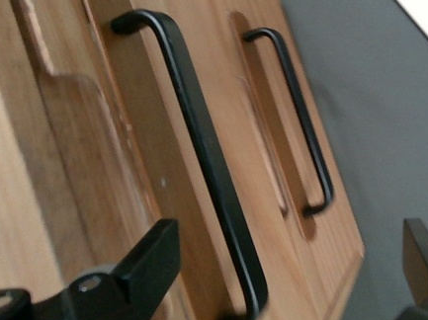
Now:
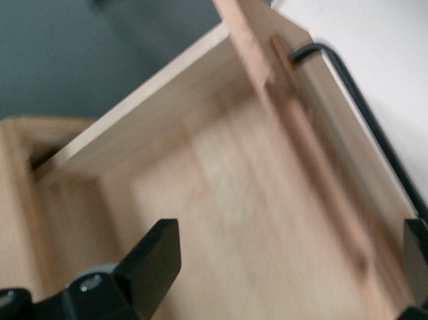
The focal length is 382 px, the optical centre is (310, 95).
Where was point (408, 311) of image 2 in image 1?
on the gripper
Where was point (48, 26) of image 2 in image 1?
out of view
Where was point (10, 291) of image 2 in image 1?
on the gripper
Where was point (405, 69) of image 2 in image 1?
out of view
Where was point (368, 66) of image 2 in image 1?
out of view
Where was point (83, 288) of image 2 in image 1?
on the gripper
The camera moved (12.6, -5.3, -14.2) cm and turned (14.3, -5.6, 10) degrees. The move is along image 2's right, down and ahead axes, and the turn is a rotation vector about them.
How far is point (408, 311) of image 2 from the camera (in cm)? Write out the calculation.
Match in image 1: it moves with the camera, so can't triangulate
Depth ≈ 7.6 cm
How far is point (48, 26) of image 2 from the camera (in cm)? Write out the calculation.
Match in image 1: out of view, so can't triangulate
Depth ≈ 79.6 cm
